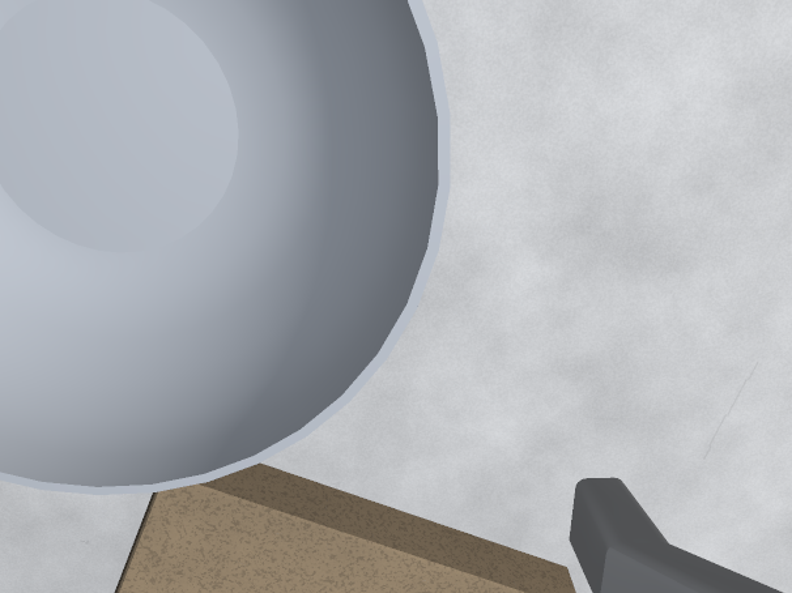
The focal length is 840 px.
### Identify the one nearer the gripper fingertips: the spot at pixel x=341, y=486 or the bowl at x=135, y=226.
The bowl at x=135, y=226.

### Tell me the up/down offset of the spot at pixel x=286, y=169 relative to the end effector's line of sight in the wrist image.
Up 36 mm.

### What is the remaining forward travel for the fingers to reach the spot at pixel x=286, y=169?
127 mm.

